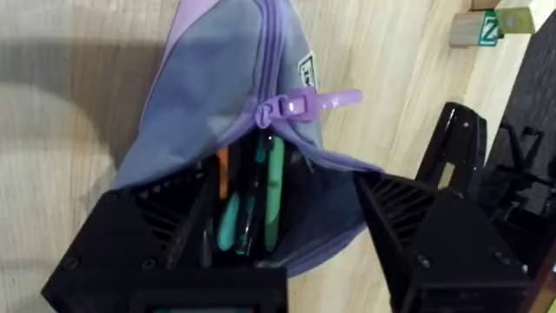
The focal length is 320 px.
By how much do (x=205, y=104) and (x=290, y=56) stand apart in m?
0.059

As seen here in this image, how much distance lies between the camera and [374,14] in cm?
26.6

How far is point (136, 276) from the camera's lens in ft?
0.313

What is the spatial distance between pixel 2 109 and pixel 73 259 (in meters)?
0.124

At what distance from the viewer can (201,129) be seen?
0.191 meters

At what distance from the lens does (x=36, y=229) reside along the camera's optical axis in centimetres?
20.0

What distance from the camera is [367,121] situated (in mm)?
298

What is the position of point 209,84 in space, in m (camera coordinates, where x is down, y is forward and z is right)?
(-0.041, 0.194, -0.044)

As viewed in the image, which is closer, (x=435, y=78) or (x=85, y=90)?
(x=85, y=90)

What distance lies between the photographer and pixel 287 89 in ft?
0.626

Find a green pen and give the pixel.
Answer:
(275, 183)

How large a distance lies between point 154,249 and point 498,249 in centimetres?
11.9

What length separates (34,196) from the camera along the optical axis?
0.636 feet

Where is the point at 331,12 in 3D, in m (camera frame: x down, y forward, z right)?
(-0.109, 0.248, 0.039)

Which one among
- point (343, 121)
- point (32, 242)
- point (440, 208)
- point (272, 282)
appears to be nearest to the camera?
point (272, 282)

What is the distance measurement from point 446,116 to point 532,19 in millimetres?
108

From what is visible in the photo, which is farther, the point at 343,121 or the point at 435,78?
the point at 435,78

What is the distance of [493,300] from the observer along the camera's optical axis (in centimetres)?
10.0
